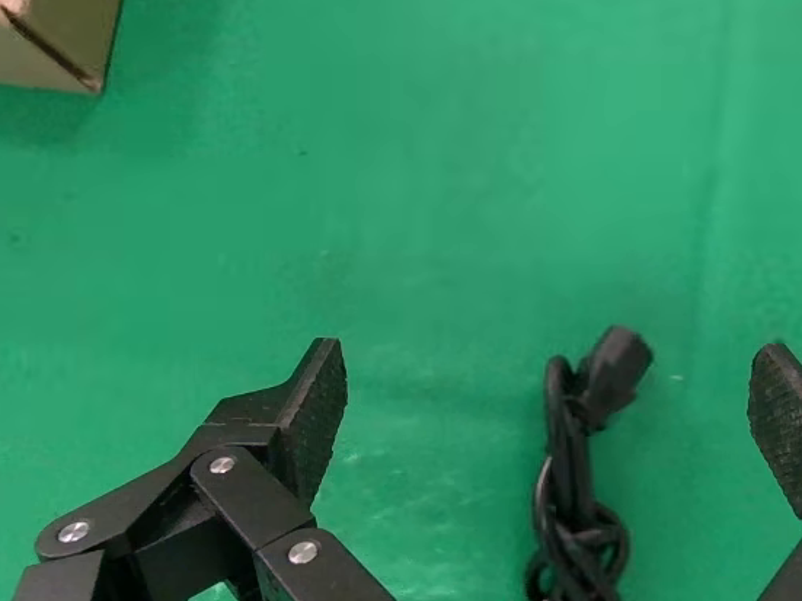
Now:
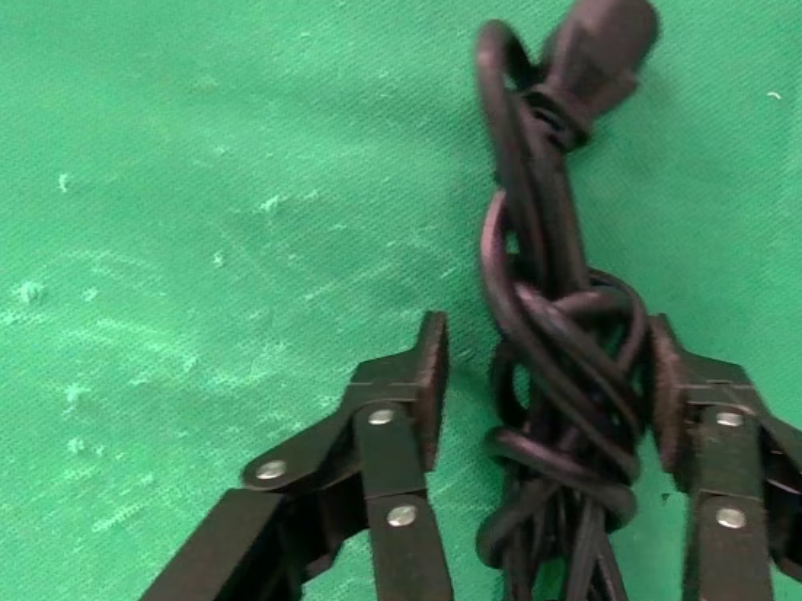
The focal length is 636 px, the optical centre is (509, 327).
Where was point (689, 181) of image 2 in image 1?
[631, 450]
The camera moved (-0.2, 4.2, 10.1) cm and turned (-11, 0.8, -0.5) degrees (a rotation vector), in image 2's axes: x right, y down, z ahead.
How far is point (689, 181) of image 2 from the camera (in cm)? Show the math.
In image 1: (631, 450)
Lens distortion: small
With the camera's turn undone = (631, 450) rotated by (11, -0.8, 0.5) degrees = (619, 327)
Parallax in y = 327 − 181 = 146 px
Pixels from centre = 327 − 327 = 0 px
Depth = (focal length × move down − pixels from centre × move ahead) / parallax = (636 × 4.2 − 0 × 10.1) / 146 = (2671.2 − 0) / 146 = 2671.2 / 146 = 18.3 cm
